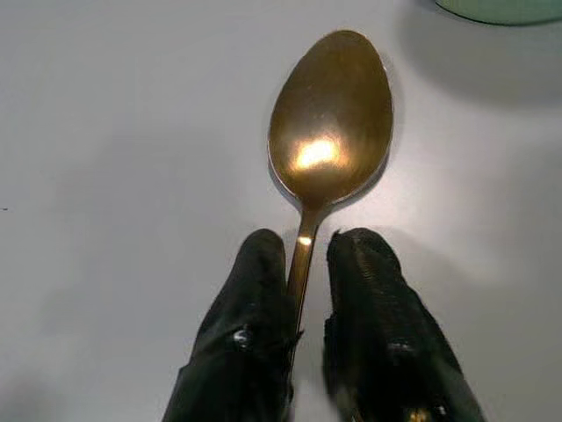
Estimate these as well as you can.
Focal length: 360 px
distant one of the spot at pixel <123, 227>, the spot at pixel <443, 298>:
The spot at pixel <123, 227>
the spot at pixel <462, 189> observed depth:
11.0 cm
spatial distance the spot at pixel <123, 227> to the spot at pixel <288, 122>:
7.0 cm
